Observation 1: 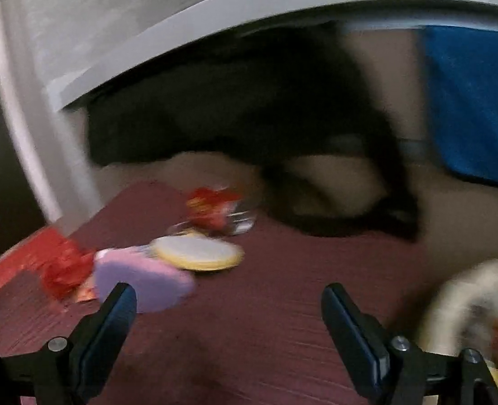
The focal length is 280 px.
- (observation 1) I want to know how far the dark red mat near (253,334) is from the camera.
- About 0.253 meters
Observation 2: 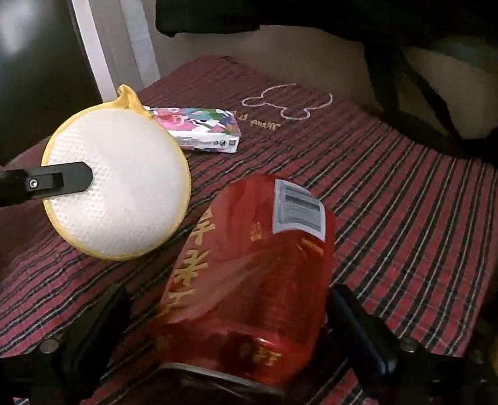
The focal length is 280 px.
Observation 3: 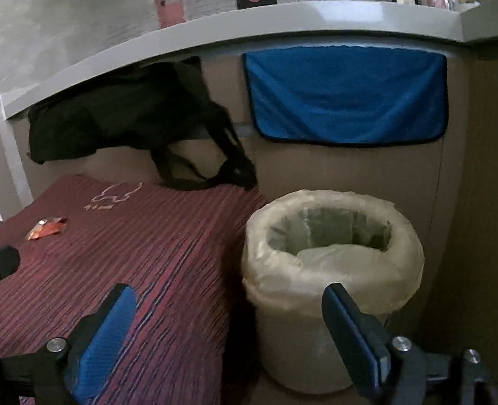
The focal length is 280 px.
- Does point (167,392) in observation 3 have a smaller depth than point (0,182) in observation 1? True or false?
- True
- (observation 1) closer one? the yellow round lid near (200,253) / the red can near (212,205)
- The yellow round lid
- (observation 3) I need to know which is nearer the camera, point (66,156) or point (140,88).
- Point (140,88)
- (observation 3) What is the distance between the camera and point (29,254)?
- About 0.379 meters
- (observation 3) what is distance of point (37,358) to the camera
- About 0.054 meters
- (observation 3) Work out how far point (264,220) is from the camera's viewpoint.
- About 0.414 meters
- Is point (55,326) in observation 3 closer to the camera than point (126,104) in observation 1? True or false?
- True
